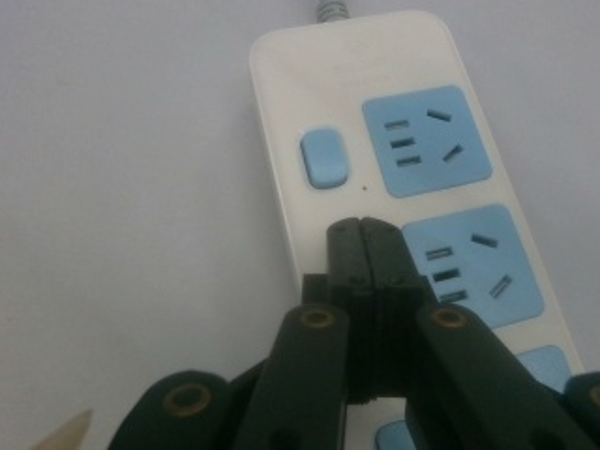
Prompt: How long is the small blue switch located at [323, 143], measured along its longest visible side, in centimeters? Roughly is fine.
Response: 2 cm

